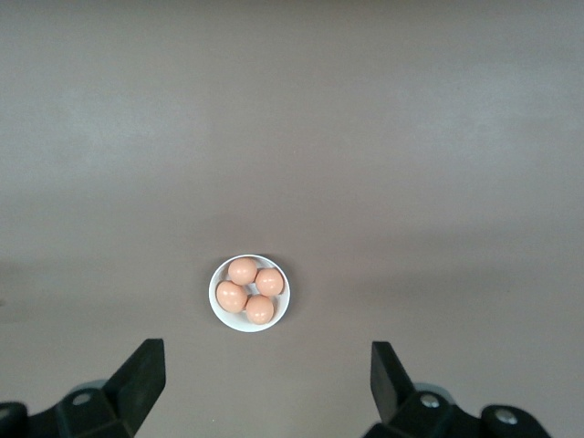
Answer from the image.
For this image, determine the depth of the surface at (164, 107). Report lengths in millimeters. 519 millimeters
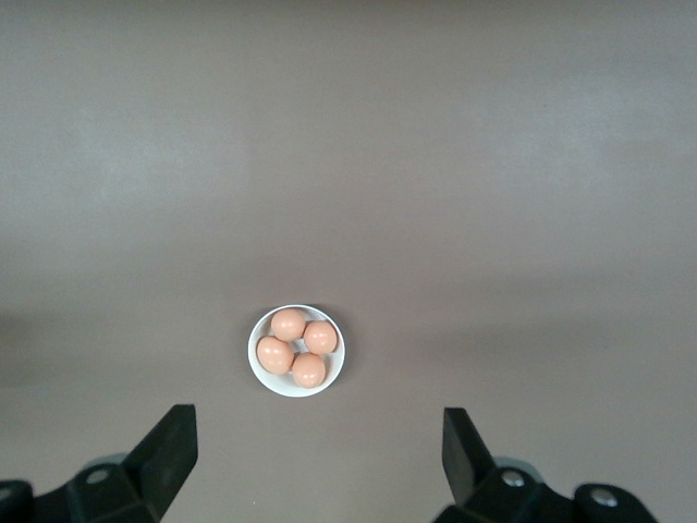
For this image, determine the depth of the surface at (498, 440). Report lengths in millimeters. 591 millimeters
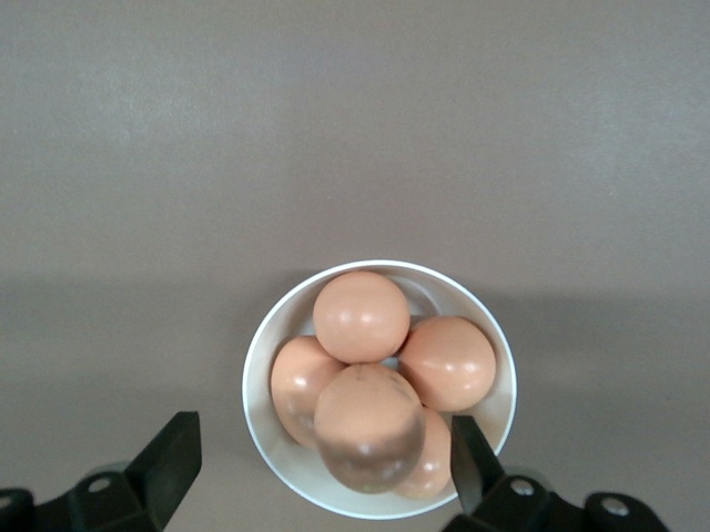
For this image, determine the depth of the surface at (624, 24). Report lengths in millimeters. 204 millimeters
